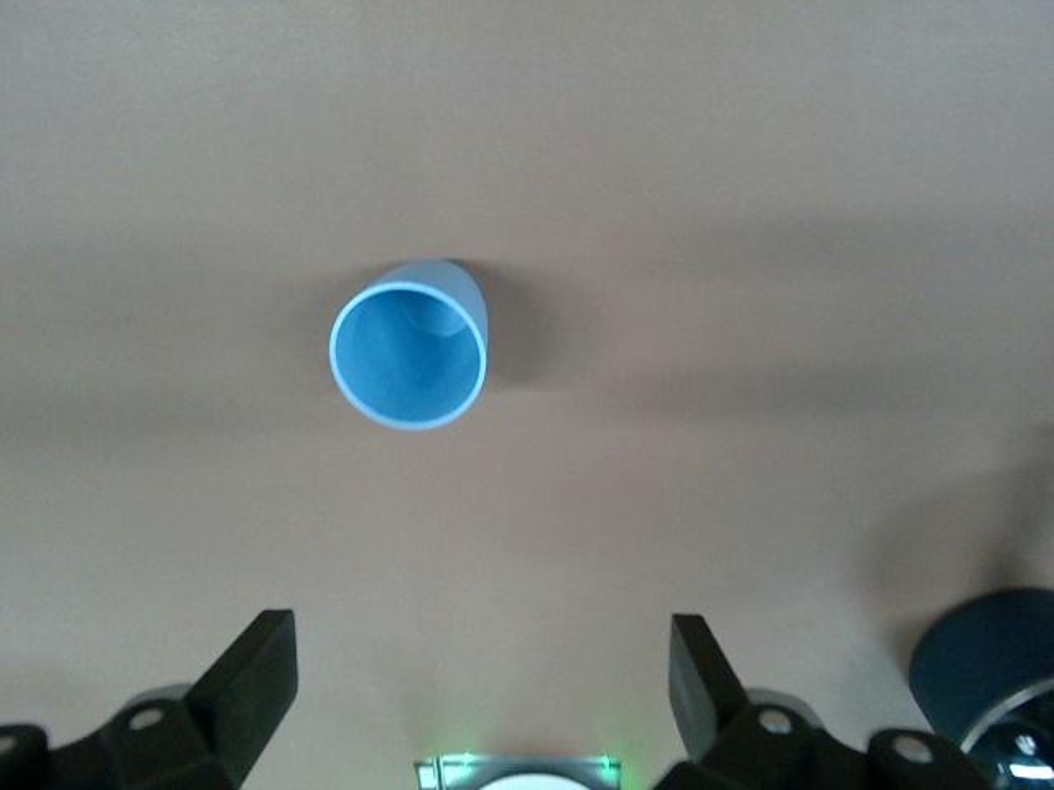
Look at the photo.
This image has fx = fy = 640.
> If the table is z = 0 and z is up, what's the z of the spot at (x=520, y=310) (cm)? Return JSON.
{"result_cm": 0.0}
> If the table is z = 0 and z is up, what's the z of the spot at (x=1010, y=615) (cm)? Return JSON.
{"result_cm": 2.3}
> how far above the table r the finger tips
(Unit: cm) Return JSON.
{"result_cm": 27.5}
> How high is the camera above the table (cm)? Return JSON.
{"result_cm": 39.7}
